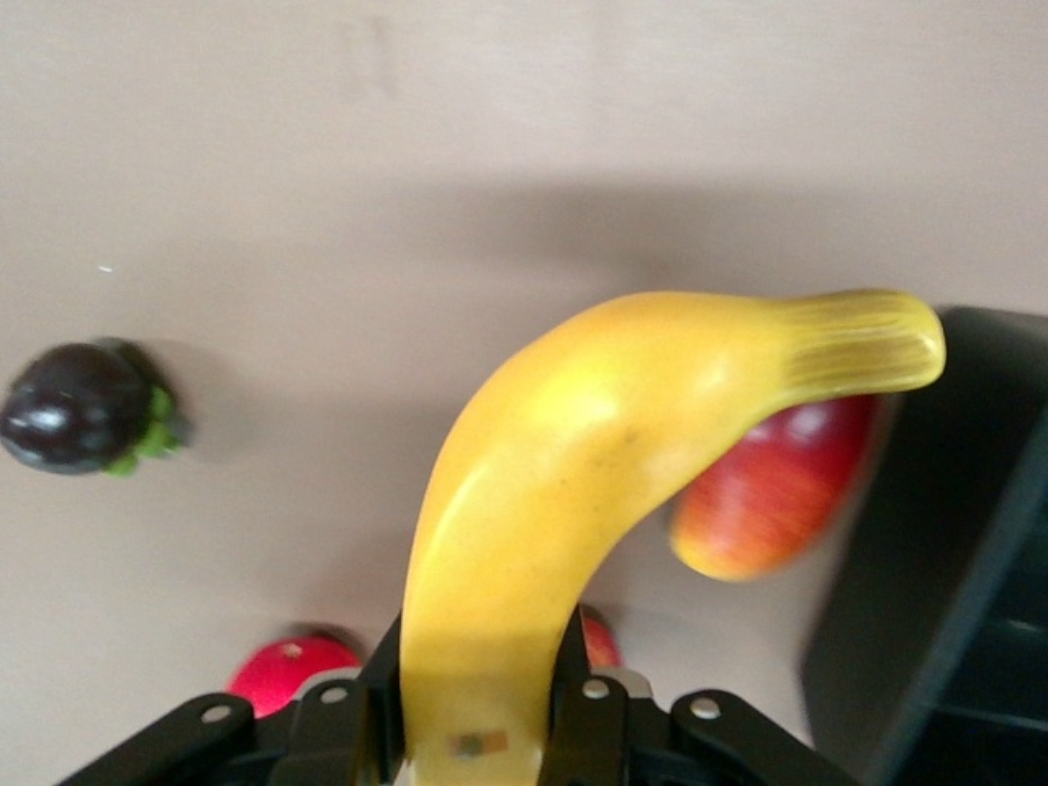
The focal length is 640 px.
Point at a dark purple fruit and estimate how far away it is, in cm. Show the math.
Location: (81, 406)
Opposite edges: (95, 339), (95, 472)
Span in pixels = 472 - 339 = 133 px
Actual span ≈ 6.3 cm
Distance from the camera = focal length · actual span / span in pixels = 640 · 6.3 / 133 = 30.3 cm
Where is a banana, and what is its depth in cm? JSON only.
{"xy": [572, 493], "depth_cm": 10.5}
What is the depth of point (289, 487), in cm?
34.1
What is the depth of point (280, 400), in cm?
31.9
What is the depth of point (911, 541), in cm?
24.6
